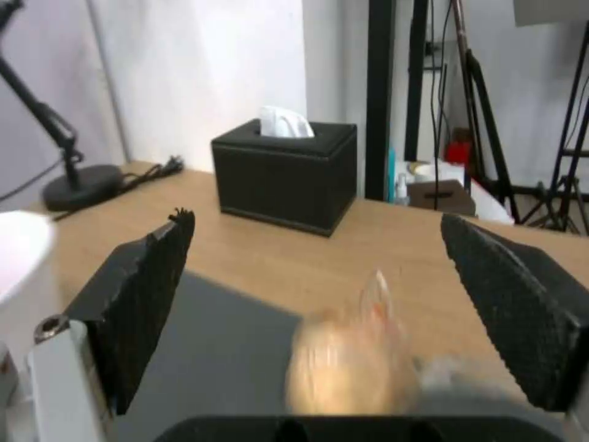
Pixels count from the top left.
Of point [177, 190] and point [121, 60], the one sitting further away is point [121, 60].
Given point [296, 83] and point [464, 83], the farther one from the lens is point [464, 83].
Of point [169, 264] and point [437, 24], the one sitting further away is point [437, 24].
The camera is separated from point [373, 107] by 584 mm.
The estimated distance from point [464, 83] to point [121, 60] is 2207 mm.
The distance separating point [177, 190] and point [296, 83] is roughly 291 mm.
